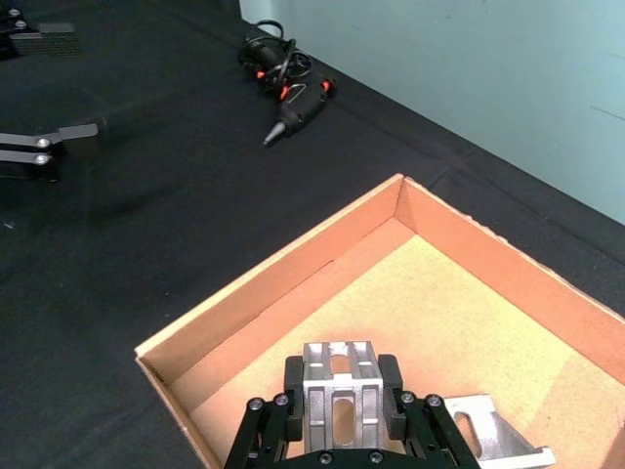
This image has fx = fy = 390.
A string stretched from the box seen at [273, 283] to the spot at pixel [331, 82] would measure 255 mm.
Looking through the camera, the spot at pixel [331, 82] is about 399 mm away.
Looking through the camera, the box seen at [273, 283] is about 233 mm away.
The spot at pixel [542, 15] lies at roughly 503 mm from the camera.
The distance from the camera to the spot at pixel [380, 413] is 142 mm.
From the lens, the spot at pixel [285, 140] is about 362 mm away.
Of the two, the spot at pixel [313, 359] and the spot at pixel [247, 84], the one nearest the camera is the spot at pixel [313, 359].
